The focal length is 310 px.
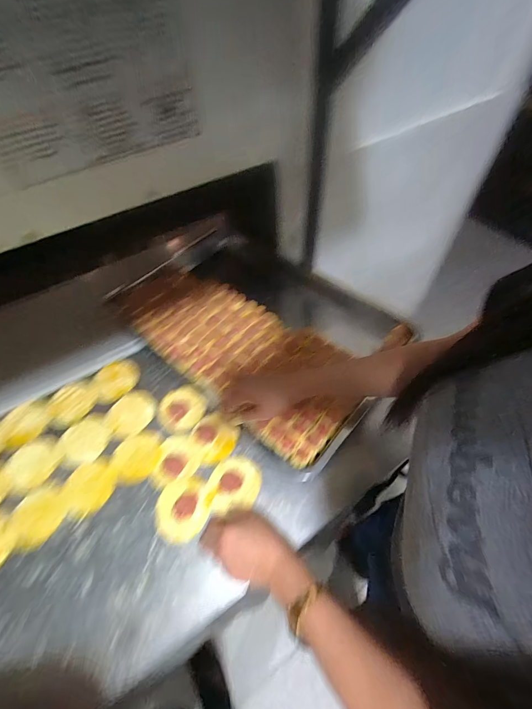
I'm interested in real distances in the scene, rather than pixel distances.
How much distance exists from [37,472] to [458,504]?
60.8cm

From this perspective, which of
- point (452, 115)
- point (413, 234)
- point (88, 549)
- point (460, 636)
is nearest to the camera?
point (460, 636)

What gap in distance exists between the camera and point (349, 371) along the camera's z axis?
1.475 feet

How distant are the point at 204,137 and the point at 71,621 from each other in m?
0.716

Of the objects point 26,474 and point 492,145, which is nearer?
point 26,474

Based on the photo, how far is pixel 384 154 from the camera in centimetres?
73.2

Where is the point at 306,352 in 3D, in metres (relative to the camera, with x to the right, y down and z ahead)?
(0.079, -0.004, 0.607)

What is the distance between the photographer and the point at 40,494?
50.1 cm

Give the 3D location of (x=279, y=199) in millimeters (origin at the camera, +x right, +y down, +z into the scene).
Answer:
(30, -345, 696)

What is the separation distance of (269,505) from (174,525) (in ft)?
0.475

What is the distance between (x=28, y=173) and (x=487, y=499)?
583 mm

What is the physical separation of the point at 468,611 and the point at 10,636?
548 millimetres

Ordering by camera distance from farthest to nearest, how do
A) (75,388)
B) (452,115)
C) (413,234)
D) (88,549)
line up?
(413,234) → (452,115) → (75,388) → (88,549)

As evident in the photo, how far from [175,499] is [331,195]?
72.0 centimetres

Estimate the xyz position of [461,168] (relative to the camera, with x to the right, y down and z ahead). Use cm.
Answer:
(56.8, -53.9, 90.4)

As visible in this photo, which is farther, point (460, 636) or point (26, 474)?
point (26, 474)

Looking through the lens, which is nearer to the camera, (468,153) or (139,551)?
(139,551)

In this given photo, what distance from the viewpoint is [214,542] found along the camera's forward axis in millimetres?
415

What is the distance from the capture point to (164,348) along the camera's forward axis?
629 millimetres

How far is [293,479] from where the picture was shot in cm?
49.8

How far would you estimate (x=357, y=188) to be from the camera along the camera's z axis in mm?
771

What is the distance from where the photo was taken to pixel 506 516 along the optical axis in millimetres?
160

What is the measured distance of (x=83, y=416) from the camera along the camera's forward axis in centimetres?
58.4
